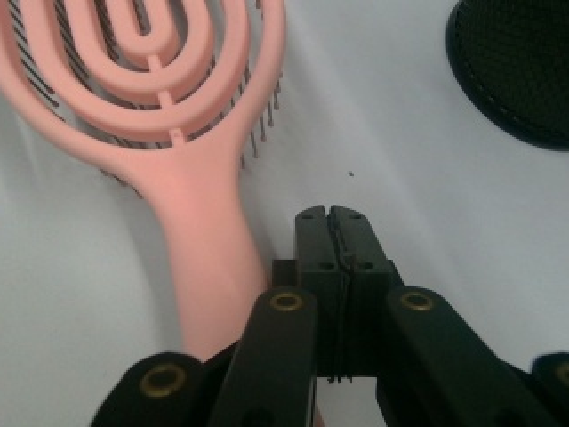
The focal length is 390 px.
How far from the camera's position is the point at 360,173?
0.425 ft

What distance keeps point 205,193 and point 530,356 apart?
11.0cm

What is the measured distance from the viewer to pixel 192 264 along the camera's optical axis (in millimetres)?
87

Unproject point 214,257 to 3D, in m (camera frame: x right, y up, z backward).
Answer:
(-0.016, -0.010, -0.086)

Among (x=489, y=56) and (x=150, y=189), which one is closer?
(x=150, y=189)

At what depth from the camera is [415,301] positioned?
65 mm

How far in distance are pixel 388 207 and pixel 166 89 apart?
0.250ft

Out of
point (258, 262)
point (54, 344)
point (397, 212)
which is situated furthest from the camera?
point (397, 212)

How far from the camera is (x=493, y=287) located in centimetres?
12.3

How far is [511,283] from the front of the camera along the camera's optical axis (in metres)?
0.125

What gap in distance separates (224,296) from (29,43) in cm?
7.6

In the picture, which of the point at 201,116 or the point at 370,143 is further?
the point at 370,143

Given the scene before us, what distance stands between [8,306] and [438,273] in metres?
0.123

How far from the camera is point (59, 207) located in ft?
0.369

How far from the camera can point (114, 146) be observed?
9.1 cm

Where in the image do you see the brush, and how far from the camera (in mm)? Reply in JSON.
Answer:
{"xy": [139, 80], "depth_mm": 92}

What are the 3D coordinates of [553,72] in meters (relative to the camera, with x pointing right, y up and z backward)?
(0.106, 0.056, -0.148)

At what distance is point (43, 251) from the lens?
0.108 metres

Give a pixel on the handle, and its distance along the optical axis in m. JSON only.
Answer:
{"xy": [203, 241], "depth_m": 0.089}
